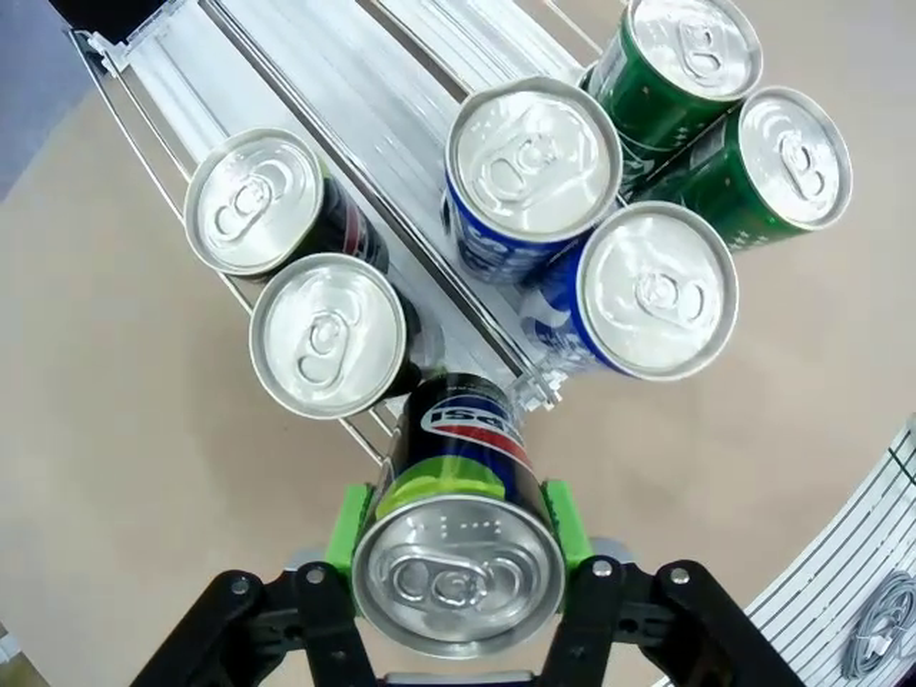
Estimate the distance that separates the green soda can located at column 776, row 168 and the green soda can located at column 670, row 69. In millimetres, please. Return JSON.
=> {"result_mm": 48}
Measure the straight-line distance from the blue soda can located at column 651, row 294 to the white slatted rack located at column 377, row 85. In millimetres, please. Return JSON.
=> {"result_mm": 219}
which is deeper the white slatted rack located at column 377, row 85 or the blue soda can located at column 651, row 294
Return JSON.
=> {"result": "white slatted rack"}
